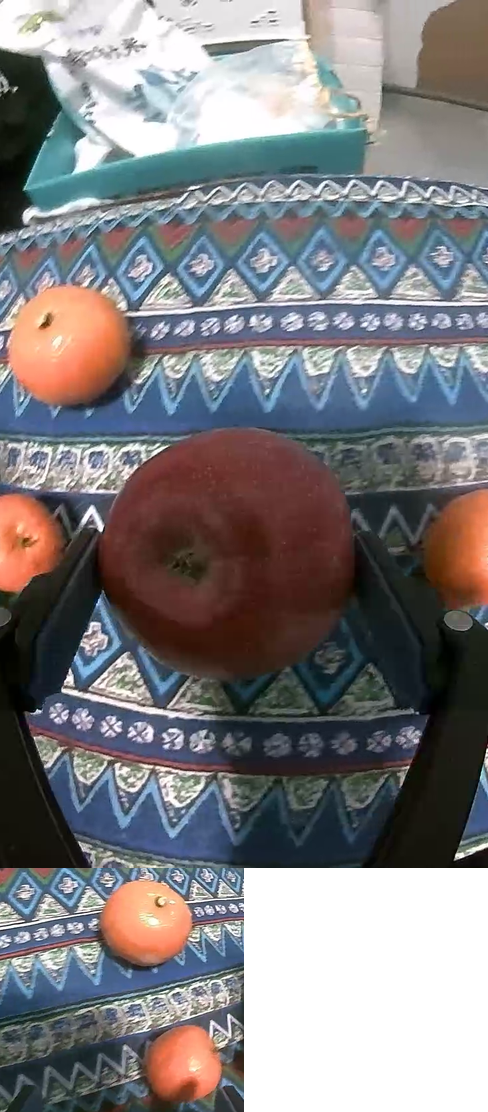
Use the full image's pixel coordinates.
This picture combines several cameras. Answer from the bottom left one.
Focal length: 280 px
the small orange located at [182, 1063] real width	4.4 cm
the larger orange located at [146, 922] camera depth	16.6 cm
the small orange located at [182, 1063] camera depth	14.7 cm
